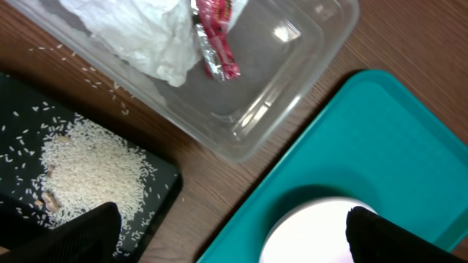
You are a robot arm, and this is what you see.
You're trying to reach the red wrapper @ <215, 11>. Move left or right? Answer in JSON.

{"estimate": "left"}

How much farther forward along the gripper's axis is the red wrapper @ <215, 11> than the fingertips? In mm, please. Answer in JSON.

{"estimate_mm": 221}

